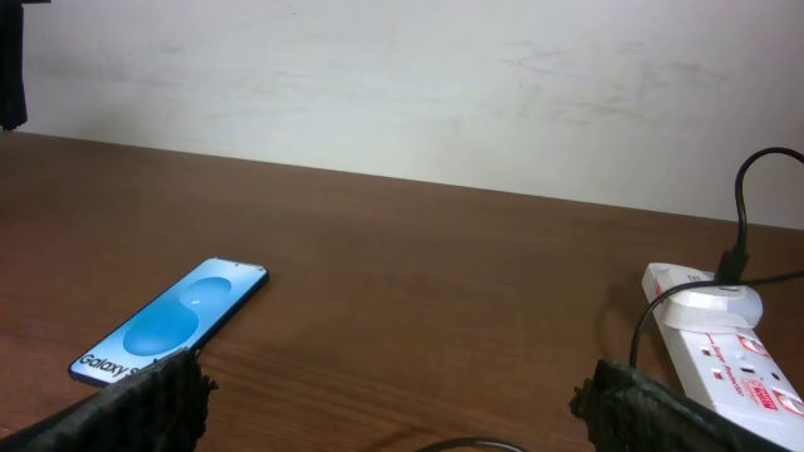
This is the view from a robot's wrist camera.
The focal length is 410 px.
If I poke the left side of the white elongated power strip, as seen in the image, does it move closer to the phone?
no
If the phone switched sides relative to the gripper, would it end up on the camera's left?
no
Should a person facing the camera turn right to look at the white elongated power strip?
no
